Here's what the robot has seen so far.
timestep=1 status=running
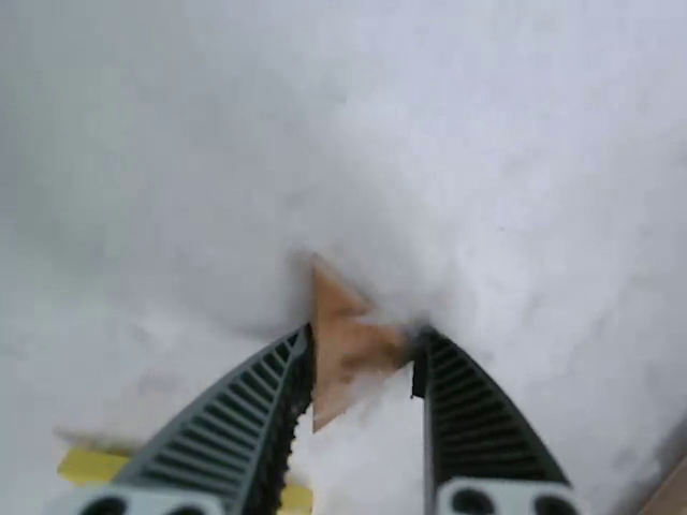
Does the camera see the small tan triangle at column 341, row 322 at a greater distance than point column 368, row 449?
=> No
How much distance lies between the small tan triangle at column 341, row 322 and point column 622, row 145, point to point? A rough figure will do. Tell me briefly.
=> That's roughly 7 centimetres.
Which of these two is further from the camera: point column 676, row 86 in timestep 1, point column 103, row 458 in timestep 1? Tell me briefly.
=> It's point column 103, row 458 in timestep 1.
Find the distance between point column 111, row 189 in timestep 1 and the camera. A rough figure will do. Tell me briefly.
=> The camera is 10 centimetres from point column 111, row 189 in timestep 1.
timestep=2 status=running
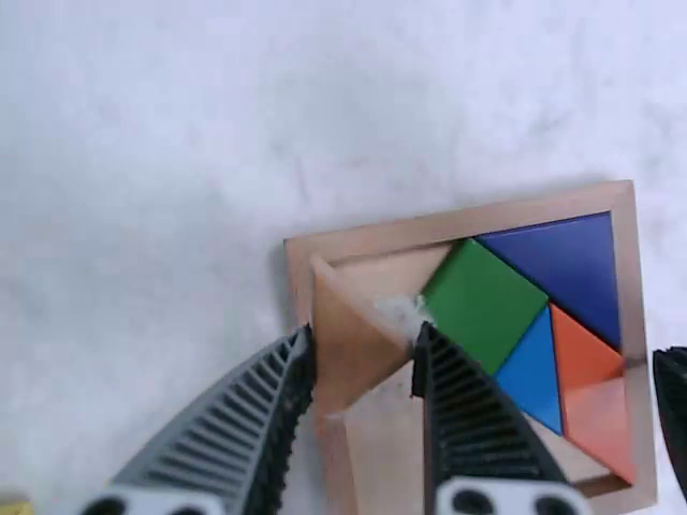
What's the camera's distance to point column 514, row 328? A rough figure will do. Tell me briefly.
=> Estimated at 16 centimetres.
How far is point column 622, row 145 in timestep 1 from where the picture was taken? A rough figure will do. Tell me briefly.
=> Roughly 10 centimetres from the viewpoint.
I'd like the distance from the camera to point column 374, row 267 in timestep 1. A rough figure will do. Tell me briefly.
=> Close to 11 centimetres.
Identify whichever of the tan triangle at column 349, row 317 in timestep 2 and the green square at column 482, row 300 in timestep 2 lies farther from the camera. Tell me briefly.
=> The green square lies farther out.
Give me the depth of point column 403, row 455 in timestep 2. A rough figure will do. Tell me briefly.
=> The camera is 17 centimetres from point column 403, row 455 in timestep 2.
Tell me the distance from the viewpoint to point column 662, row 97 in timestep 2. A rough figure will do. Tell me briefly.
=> Its depth is about 17 centimetres.
